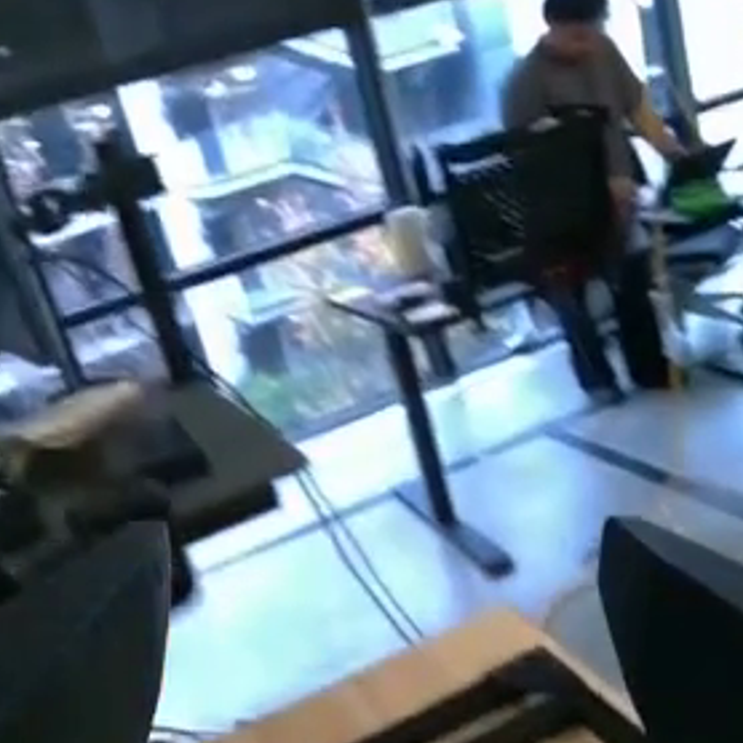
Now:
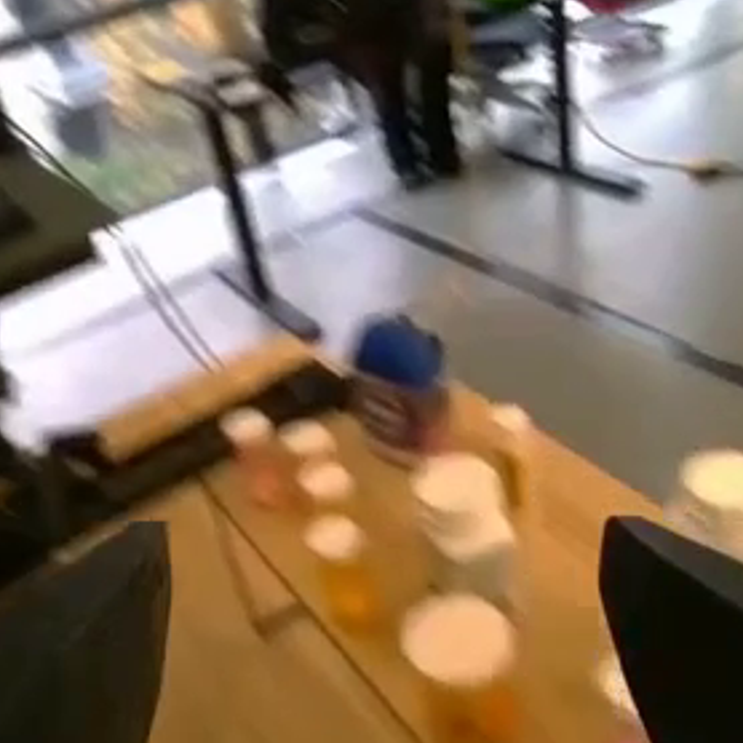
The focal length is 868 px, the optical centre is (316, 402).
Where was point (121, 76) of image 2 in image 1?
[307, 300]
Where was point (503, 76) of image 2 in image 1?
[701, 288]
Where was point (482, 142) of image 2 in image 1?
[683, 357]
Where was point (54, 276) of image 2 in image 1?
[232, 522]
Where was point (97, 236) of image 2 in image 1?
[280, 483]
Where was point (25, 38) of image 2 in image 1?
[216, 268]
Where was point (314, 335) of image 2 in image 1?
[502, 566]
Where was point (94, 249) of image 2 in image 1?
[276, 496]
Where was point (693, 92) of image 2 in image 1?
out of view
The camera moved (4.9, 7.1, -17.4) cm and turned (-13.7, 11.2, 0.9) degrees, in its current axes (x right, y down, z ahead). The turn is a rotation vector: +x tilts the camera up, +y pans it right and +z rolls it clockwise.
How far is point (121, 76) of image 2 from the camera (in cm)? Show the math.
Same point in image 1: (307, 300)
Lens distortion: small
Corrected for the turn = (307, 300) rotated by (13.7, -11.2, -0.9) degrees = (125, 75)
Shift in x = 125 - 121 = 4 px, too small to triangulate
Estimated depth ~ 364.1 cm
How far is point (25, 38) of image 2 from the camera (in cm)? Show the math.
Same point in image 1: (216, 268)
Lens distortion: small
Corrected for the turn = (216, 268) rotated by (13.7, -11.2, -0.9) degrees = (19, 34)
Shift in x = 19 - 25 = -6 px, too small to triangulate
Estimated depth ~ 346.9 cm
